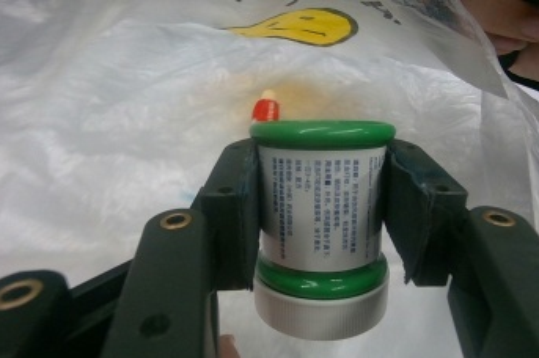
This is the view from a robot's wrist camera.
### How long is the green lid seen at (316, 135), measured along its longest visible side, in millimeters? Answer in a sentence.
My estimate is 34 millimetres.

